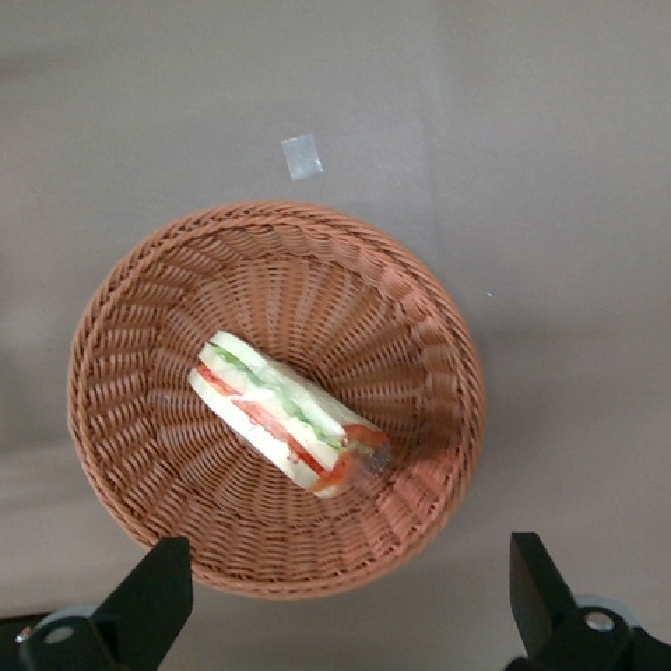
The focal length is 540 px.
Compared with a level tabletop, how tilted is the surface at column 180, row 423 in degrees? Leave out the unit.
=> 8
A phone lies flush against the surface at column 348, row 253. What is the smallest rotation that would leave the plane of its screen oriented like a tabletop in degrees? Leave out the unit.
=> 66
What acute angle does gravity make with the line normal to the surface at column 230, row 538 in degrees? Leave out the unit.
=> 60
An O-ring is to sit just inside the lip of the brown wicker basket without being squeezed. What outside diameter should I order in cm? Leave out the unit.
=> 28
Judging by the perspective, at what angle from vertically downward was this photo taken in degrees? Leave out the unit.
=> 10
